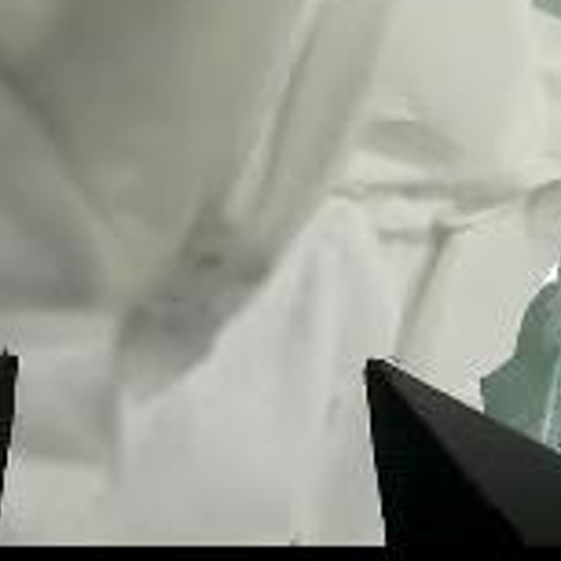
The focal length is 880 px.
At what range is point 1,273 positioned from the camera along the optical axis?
213mm

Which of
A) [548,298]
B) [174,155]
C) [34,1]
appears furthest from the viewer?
[548,298]

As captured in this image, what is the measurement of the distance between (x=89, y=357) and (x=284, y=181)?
9.8cm

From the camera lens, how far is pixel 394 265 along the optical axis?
0.41 m

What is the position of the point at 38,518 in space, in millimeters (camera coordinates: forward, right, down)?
(253, -70, 70)

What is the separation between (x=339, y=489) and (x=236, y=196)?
0.670ft

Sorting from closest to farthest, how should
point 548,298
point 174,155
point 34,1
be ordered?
point 34,1 < point 174,155 < point 548,298

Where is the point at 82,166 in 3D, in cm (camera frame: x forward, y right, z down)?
(22.5, -5.1, -3.0)

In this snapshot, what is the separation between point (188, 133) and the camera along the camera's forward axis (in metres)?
0.26

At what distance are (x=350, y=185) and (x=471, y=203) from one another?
0.422ft

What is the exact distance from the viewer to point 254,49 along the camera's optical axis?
0.27 metres

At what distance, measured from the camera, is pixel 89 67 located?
0.710ft

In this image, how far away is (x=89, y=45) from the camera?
0.702ft

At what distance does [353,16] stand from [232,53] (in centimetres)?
6.8

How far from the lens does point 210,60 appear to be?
0.836 ft

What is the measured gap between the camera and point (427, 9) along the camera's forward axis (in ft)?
1.14

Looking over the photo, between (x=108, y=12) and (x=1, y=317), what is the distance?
0.266ft

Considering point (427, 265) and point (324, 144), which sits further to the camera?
point (427, 265)

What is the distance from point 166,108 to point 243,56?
0.04 m

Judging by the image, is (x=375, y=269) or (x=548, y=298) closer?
(x=375, y=269)

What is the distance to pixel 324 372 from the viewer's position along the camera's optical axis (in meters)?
0.38

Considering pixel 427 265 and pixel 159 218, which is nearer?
pixel 159 218

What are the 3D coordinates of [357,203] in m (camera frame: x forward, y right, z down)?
(0.360, 0.031, -0.031)
